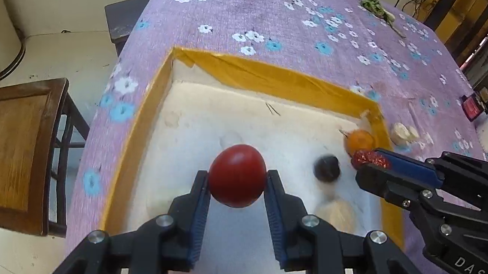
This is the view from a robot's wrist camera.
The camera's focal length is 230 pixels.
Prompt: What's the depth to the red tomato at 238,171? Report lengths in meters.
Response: about 0.104 meters

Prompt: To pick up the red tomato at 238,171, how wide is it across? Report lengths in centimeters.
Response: about 2.8 centimeters

